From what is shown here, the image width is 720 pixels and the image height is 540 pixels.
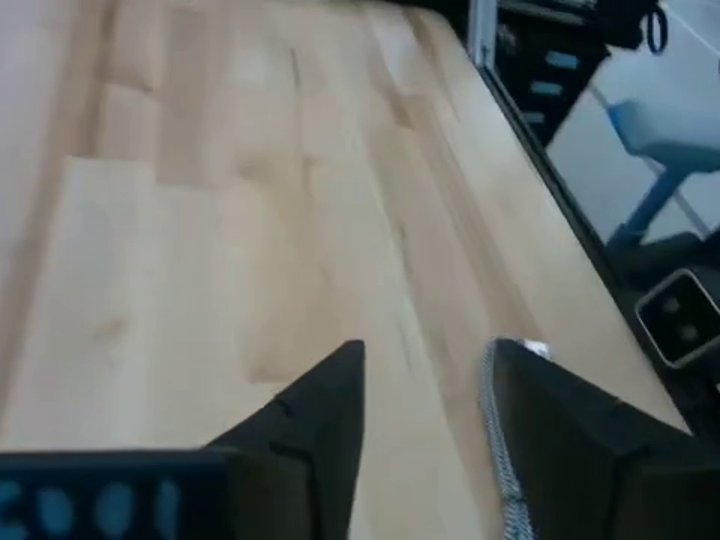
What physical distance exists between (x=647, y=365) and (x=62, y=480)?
31.2 centimetres

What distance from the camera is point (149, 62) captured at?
35.0 centimetres

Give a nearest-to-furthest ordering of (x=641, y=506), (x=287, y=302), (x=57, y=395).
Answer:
(x=641, y=506) → (x=57, y=395) → (x=287, y=302)

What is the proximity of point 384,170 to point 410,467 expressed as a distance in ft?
0.658

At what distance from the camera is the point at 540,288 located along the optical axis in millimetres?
297

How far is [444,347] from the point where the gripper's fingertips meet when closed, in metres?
0.149

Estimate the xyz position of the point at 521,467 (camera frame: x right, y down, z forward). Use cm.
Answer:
(3.0, 3.7, 8.8)

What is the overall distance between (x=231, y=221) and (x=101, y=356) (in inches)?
3.88

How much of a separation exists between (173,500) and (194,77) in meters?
0.366

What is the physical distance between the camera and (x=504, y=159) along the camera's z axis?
1.250 feet

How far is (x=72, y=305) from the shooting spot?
0.224 m

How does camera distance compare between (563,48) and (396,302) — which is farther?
(563,48)

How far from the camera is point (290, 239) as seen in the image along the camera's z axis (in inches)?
10.92

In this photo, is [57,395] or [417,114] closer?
[57,395]

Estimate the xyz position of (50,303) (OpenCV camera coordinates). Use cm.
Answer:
(-13.7, 1.5, 22.2)

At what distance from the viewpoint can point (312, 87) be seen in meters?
0.382

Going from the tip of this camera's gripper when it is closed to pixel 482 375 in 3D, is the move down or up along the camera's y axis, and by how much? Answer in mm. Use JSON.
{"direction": "down", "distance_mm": 34}

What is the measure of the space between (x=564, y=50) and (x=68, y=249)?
0.578 m

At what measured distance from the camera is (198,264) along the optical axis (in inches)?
9.95

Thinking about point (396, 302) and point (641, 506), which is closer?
point (641, 506)

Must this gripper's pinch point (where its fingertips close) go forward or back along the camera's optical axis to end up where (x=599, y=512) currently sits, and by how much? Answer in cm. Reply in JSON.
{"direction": "back", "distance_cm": 4.8}

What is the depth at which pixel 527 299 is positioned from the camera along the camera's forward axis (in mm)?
289

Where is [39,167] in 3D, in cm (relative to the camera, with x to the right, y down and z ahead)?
(-17.2, -5.5, 26.9)

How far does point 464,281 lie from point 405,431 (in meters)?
0.104

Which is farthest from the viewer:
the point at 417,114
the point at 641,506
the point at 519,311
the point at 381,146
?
the point at 417,114

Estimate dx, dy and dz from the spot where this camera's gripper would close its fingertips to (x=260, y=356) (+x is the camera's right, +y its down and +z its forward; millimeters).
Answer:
(-63, 20, 119)

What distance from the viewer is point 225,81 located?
35.9cm
